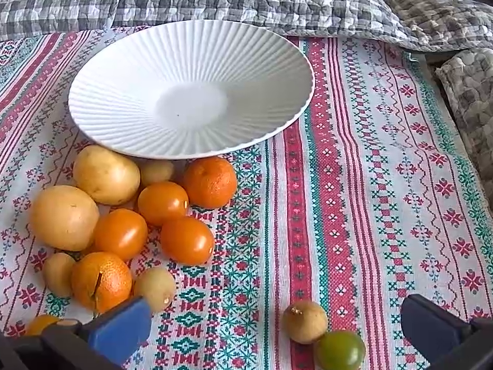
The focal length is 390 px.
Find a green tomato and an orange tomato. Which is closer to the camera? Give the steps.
Green tomato: at (340, 351), depth ~ 20.1 cm
Orange tomato: at (188, 241), depth ~ 23.5 cm
Depths: 20.1 < 23.5
Closer: green tomato
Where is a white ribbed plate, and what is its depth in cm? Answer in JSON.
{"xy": [181, 90], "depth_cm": 35.2}
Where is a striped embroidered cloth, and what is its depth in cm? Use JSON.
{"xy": [360, 209], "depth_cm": 28.7}
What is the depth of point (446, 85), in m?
0.37
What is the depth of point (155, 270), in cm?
22.4
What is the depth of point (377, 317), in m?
0.24
